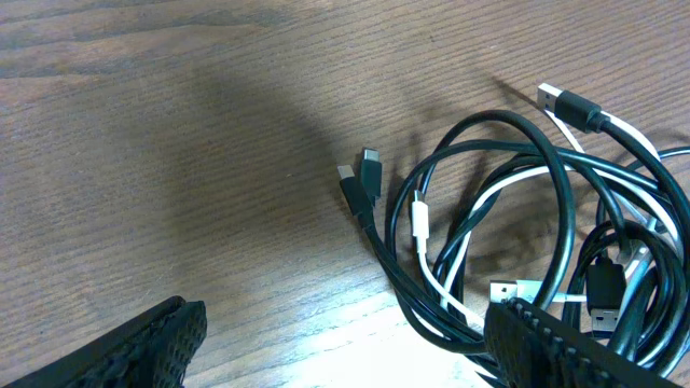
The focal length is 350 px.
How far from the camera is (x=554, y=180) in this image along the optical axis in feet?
0.364

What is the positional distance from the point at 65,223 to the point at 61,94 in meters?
0.066

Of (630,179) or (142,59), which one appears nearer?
(630,179)

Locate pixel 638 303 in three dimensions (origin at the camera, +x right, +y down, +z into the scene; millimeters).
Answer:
(105, 39, 125)

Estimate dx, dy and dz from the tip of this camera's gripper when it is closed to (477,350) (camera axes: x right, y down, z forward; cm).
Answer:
(5.3, 2.9, 4.4)

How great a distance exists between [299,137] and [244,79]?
0.044 metres

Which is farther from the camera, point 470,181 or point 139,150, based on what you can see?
point 470,181

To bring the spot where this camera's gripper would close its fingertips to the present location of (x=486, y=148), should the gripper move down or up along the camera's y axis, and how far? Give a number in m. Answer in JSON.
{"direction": "up", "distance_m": 0.055}

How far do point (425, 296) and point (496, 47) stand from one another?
158 millimetres

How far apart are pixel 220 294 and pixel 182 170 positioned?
0.067 meters

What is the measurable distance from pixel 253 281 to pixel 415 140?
0.117 metres

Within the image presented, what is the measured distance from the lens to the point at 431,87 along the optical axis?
8.06 inches

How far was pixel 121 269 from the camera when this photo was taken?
0.171 m

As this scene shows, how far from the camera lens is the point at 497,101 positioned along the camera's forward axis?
209 mm

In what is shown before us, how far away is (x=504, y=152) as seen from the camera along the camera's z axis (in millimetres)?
205

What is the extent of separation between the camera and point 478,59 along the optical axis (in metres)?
0.211

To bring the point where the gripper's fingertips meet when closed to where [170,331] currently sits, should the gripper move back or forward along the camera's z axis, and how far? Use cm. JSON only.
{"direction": "back", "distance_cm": 2.0}

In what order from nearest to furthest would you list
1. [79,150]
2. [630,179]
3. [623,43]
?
[630,179] → [79,150] → [623,43]

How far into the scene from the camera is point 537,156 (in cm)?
17.2

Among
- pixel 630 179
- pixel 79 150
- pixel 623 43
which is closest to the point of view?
pixel 630 179

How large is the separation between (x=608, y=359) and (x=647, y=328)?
8.8cm

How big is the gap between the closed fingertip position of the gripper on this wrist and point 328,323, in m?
0.093

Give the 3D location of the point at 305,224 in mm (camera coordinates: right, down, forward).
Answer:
(-22, 16, 186)

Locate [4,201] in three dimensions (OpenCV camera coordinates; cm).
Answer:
(-16.6, 0.3, 16.8)

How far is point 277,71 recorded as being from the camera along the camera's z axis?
19.4 centimetres

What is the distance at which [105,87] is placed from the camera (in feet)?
0.592
